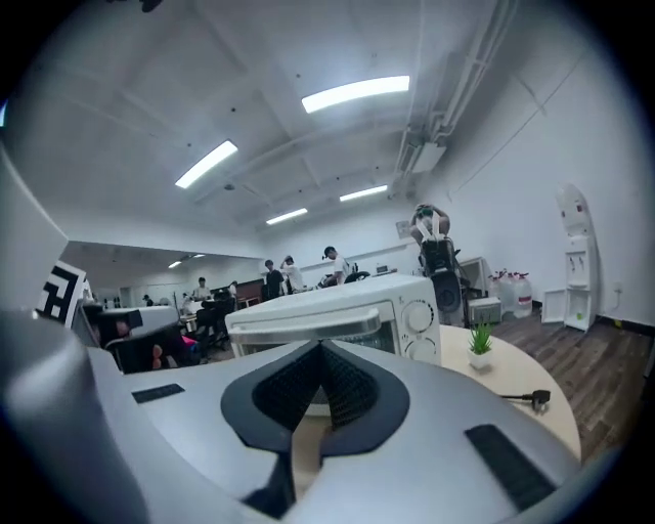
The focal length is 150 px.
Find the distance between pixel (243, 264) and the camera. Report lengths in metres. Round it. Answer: 5.2 metres.
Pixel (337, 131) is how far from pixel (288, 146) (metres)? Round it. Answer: About 0.9 metres, straight-line.
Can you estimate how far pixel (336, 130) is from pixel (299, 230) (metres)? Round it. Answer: That's roughly 3.3 metres.
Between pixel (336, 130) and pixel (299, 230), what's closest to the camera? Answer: It's pixel (336, 130).
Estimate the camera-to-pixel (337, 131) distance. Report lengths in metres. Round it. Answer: Its depth is about 2.2 metres.
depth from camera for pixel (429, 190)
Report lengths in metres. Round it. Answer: Pixel (429, 190) sits about 3.4 metres away.
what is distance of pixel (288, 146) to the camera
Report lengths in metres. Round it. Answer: Depth: 2.4 metres.
